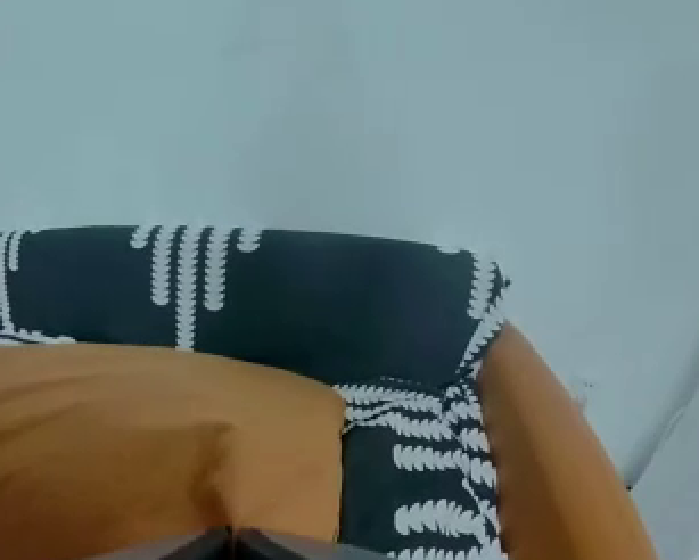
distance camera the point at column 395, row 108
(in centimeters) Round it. Roughly 67 cm.
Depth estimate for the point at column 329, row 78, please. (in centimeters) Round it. Roughly 65 cm.
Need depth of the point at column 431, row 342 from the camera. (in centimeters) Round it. Roughly 69 cm.
